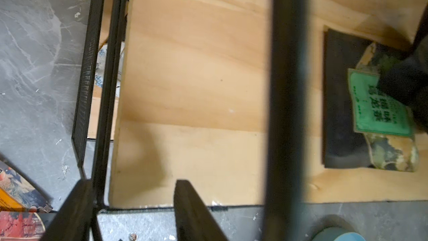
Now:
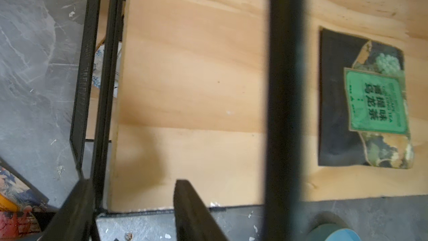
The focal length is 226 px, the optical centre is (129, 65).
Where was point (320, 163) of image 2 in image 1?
[325, 165]
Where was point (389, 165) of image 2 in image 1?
[394, 168]
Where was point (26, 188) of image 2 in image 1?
[31, 188]
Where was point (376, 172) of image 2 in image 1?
[381, 175]
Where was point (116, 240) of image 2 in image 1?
[120, 240]
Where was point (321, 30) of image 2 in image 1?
[326, 30]
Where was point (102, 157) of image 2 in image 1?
moved
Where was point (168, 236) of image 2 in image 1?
[172, 237]
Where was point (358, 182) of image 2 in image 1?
[366, 183]
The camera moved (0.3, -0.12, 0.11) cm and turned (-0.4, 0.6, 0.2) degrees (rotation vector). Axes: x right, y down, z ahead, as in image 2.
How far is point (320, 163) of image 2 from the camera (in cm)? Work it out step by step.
In image 1: (325, 165)
Lens distortion: small, but non-square pixels can throw off triangulation
Depth ≈ 13.2 cm
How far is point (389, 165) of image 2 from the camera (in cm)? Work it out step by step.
In image 1: (394, 168)
Lens distortion: small, but non-square pixels can throw off triangulation
Depth ≈ 14.7 cm
